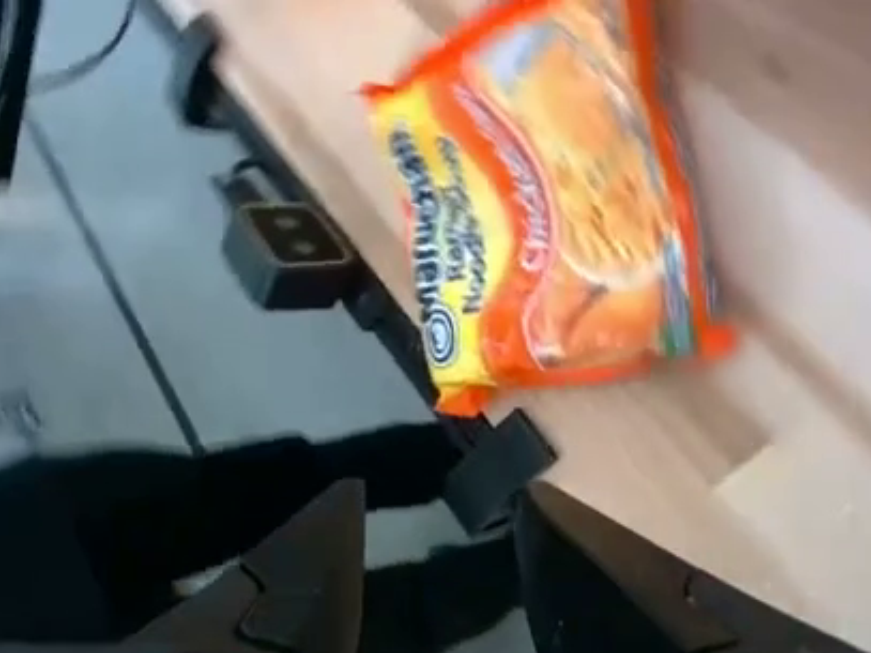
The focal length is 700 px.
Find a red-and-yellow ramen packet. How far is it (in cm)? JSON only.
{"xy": [521, 120], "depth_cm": 21.7}
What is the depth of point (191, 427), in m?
2.204
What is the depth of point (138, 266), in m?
2.352
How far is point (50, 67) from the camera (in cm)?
270.6
